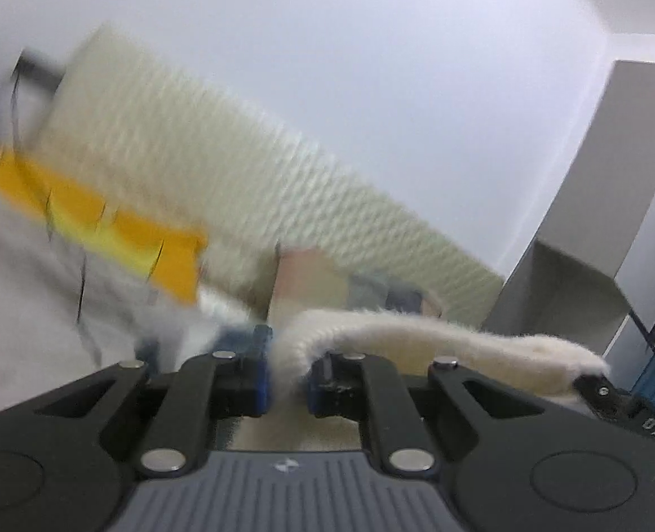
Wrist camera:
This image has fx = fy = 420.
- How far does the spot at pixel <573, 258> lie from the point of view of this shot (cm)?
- 159.8 cm.
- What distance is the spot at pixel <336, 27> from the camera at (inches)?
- 49.5 in.
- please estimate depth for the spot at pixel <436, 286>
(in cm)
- 158.7 cm.
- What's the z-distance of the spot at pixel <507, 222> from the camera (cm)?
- 177.4 cm.
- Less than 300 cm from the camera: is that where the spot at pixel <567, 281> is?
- Yes.
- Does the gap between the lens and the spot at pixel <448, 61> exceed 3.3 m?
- No.
